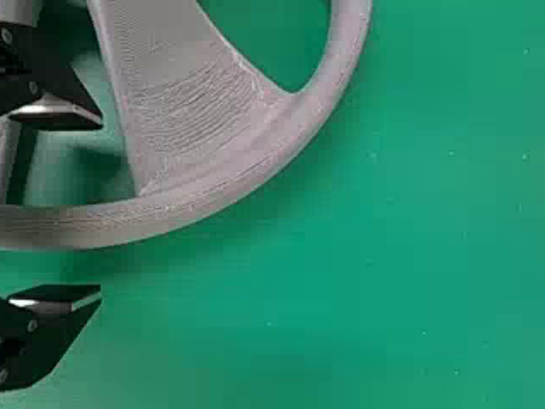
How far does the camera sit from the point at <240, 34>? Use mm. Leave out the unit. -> 208
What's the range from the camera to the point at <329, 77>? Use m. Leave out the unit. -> 0.190
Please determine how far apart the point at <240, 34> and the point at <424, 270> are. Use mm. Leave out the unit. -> 181
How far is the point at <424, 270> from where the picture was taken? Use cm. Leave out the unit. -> 23.5
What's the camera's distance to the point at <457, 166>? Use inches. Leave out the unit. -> 9.9
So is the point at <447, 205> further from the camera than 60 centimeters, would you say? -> no
